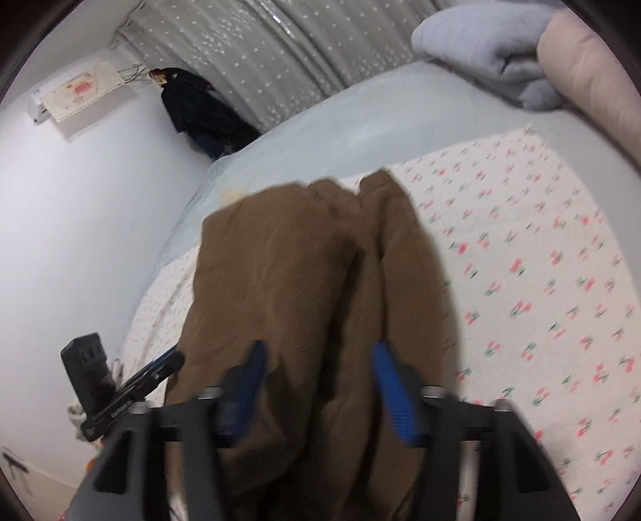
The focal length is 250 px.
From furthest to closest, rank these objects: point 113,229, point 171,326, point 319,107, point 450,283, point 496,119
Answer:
point 113,229 → point 319,107 → point 171,326 → point 496,119 → point 450,283

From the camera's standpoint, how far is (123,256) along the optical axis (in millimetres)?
1227

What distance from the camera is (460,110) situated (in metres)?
0.358

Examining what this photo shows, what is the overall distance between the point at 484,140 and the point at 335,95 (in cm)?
89.7

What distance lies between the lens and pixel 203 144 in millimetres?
1791

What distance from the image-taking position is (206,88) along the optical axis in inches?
58.87

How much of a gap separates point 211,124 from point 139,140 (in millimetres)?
649

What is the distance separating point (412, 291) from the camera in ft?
0.576

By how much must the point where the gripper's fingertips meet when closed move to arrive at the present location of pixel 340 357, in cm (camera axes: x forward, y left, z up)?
(2.6, -1.1, -1.4)

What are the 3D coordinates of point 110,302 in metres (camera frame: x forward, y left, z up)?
(1.101, 1.309, -0.140)

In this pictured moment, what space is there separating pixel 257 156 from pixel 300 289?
3.015 feet

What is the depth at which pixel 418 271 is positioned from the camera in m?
0.181

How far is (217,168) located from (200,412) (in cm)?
147.0

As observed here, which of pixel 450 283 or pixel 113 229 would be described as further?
pixel 113 229

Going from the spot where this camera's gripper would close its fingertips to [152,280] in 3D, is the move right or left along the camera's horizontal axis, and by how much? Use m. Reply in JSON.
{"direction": "left", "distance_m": 0.655}

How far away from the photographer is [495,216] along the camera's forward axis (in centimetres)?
22.2

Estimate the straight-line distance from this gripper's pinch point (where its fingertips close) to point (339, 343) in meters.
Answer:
0.033

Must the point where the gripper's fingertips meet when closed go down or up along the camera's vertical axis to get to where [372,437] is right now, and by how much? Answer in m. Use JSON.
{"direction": "down", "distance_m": 0.067}

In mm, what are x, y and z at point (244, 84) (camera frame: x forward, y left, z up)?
(1551, 673, 1680)

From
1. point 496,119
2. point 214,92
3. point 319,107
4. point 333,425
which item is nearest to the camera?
point 333,425

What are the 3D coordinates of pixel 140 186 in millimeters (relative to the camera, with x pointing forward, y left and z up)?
(1373, 1352, 700)

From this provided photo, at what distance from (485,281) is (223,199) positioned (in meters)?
0.811

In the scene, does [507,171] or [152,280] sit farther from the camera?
[152,280]

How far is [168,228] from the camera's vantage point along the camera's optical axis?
5.107 ft

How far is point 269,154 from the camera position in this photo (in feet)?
2.630

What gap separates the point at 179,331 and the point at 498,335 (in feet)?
1.702
